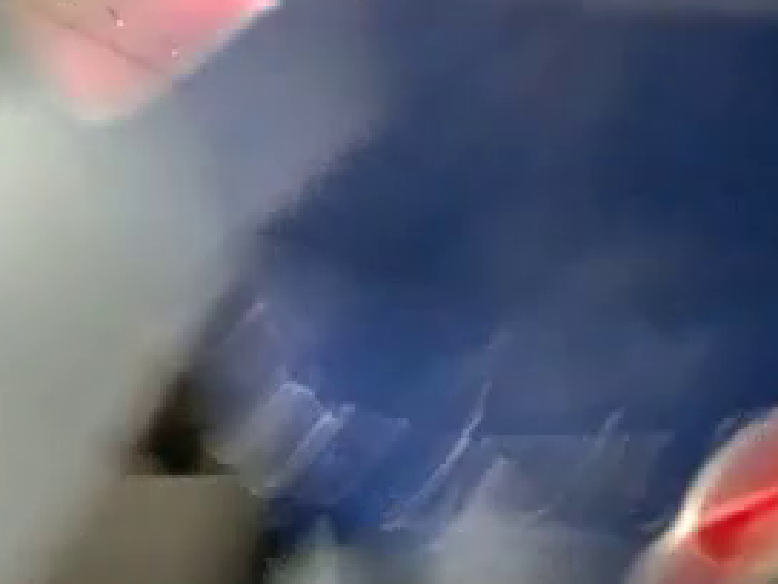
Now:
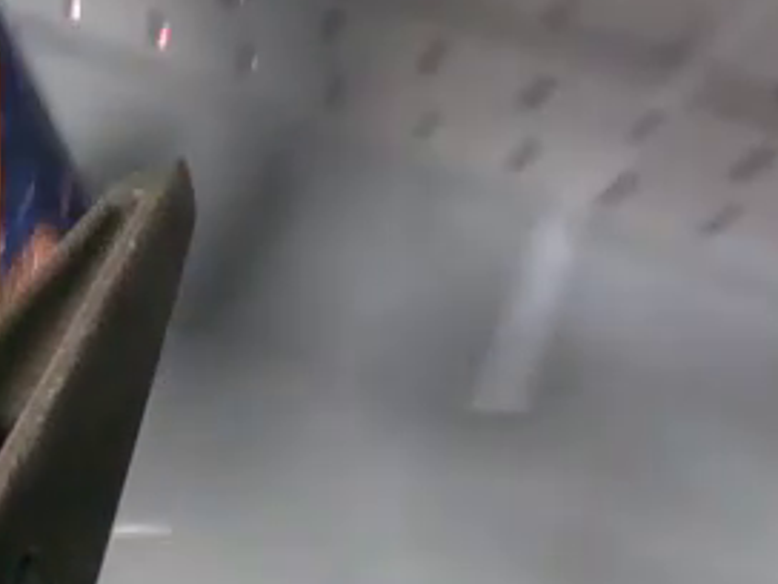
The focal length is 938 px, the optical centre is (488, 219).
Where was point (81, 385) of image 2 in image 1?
on the gripper
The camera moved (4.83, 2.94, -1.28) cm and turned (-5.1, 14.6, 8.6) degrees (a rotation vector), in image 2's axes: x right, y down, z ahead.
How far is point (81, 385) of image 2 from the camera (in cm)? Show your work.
Match in image 1: it moves with the camera, so can't triangulate
Depth ≈ 8.8 cm
